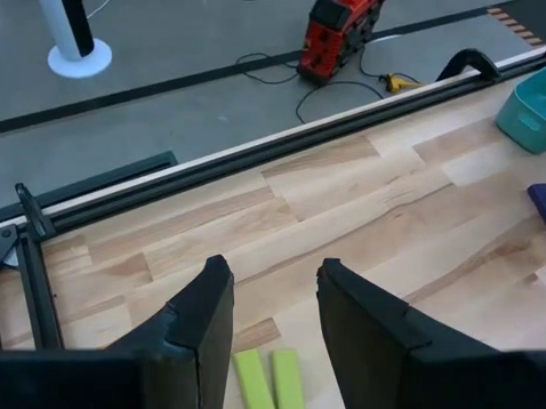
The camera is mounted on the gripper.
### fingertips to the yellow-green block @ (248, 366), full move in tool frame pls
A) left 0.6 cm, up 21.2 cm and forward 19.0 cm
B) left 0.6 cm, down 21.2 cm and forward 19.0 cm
B

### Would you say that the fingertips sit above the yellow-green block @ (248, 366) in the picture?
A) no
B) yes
B

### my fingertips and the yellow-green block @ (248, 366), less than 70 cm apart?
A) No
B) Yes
B

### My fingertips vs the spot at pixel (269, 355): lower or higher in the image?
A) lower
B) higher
B

